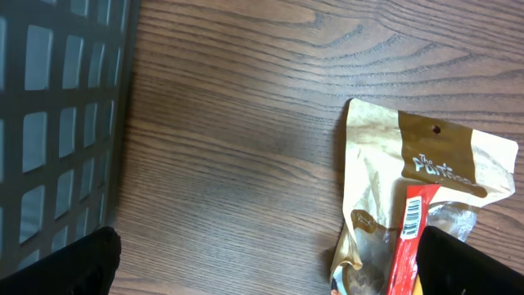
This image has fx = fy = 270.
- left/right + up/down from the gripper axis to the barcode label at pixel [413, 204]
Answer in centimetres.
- Right by 11.4 cm and down by 5.3 cm.
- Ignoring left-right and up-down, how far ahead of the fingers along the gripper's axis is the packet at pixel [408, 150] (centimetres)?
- 11.6 cm.
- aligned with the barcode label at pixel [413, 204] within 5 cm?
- No.
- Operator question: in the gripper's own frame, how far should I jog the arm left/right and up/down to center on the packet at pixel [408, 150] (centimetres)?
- Right by 11.5 cm and down by 2.1 cm.
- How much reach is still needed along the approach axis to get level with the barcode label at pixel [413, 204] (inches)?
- 3.5 in.
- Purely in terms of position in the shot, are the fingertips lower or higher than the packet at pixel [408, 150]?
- Lower.
